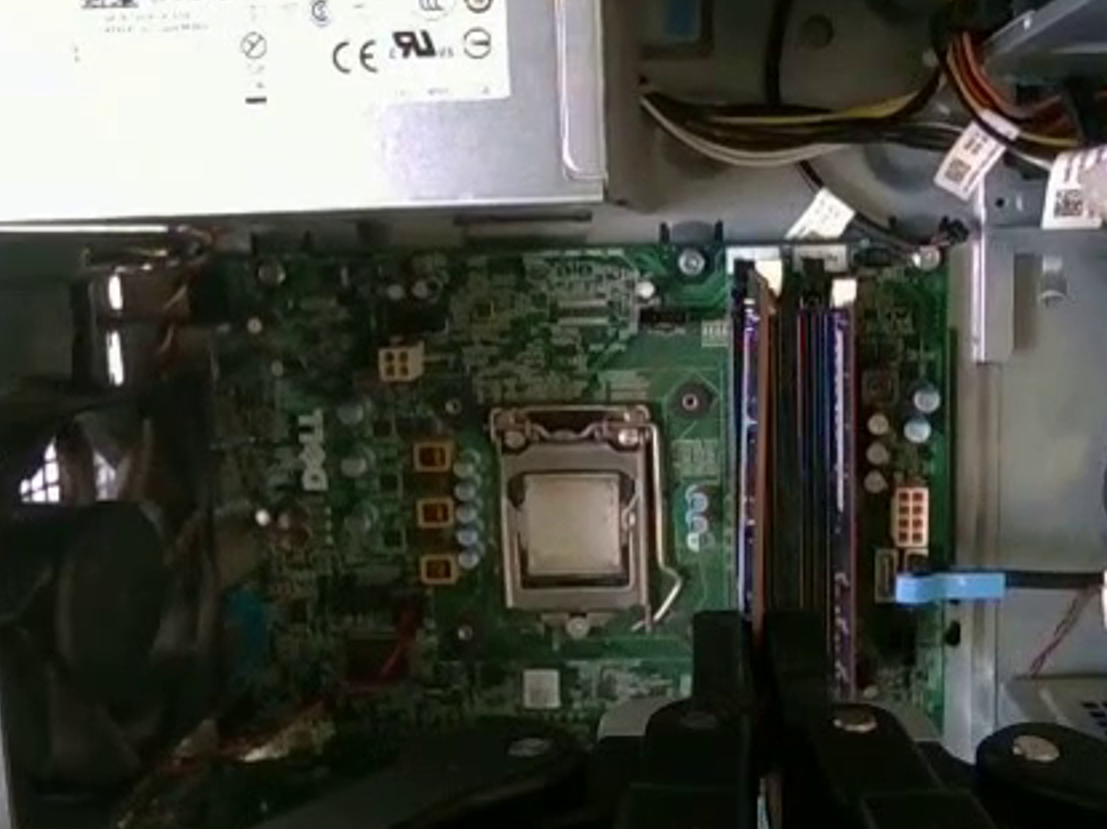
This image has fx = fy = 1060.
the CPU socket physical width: 0.049m
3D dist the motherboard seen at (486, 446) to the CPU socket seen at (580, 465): 0.031m
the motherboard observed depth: 0.334m
